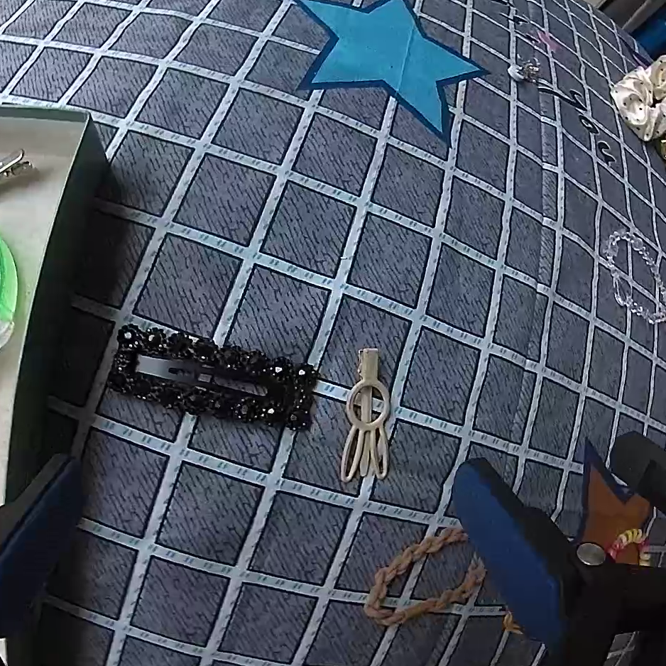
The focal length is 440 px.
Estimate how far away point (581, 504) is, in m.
0.19
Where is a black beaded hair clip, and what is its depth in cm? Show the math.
Location: (175, 371)
Edge pixels: (114, 357), (310, 400)
Apparent size = √((310 − 114)² + (400 − 357)²) = 201 px
True size ≈ 8.0 cm
Depth = focal length × true size ÷ apparent size = 440 × 8.0 ÷ 201 = 17.5 cm
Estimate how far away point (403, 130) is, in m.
0.21
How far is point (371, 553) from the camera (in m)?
0.17
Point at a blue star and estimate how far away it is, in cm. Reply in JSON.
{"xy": [379, 44], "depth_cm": 21.6}
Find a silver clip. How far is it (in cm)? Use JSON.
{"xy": [13, 166], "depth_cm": 16.2}
